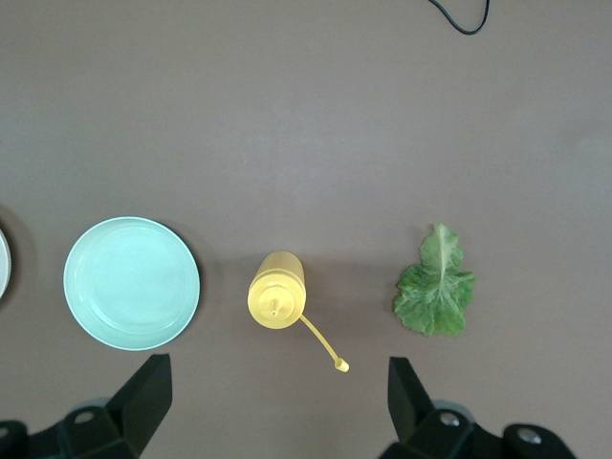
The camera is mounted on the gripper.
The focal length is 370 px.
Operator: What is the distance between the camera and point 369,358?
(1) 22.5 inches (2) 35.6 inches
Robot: 1
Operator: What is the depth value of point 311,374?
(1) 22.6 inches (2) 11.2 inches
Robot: 1
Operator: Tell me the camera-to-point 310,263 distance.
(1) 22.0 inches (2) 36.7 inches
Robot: 1
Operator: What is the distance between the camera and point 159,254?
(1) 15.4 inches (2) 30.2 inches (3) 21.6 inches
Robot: 3
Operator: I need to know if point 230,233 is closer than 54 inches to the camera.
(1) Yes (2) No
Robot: 1
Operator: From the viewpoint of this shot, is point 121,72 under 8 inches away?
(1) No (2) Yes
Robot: 1
